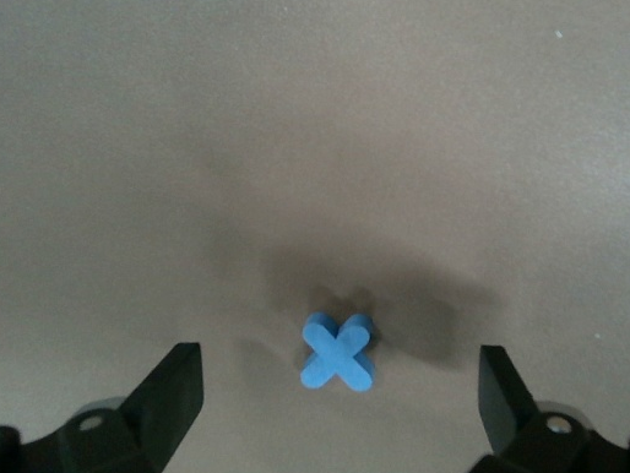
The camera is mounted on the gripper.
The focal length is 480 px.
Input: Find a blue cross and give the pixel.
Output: (336, 351)
